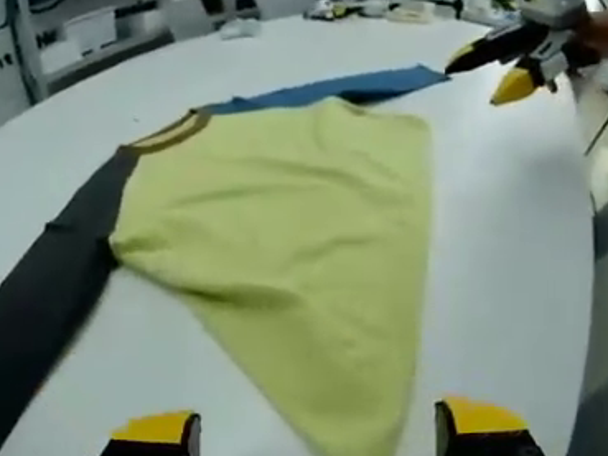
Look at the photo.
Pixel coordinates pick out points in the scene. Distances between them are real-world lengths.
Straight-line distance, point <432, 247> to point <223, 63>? 25.6 inches
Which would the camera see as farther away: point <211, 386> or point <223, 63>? point <223, 63>
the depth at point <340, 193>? 11.4 inches
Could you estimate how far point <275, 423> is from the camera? 6.0 inches
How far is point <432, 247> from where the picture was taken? 9.4 inches
